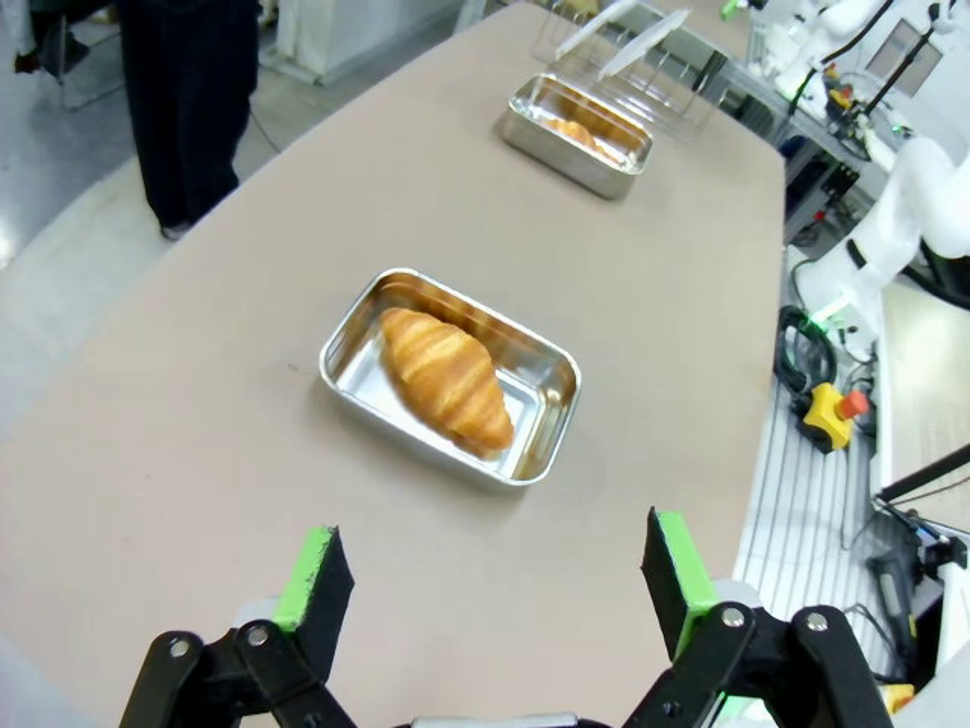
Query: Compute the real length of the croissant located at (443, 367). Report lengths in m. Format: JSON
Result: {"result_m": 0.108}
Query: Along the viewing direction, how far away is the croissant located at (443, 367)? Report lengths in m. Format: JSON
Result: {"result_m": 0.417}
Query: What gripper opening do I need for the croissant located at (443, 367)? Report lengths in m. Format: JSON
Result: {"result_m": 0.072}
